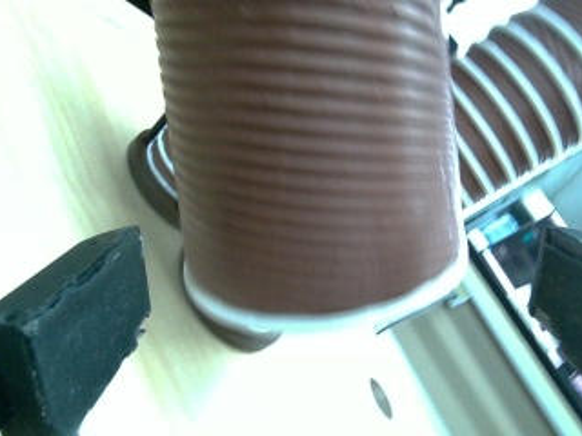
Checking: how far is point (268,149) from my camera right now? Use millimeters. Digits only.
67

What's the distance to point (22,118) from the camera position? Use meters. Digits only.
0.250

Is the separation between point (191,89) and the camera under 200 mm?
yes

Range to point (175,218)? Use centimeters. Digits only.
30.4

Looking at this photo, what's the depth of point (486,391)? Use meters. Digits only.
1.425

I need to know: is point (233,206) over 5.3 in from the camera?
no

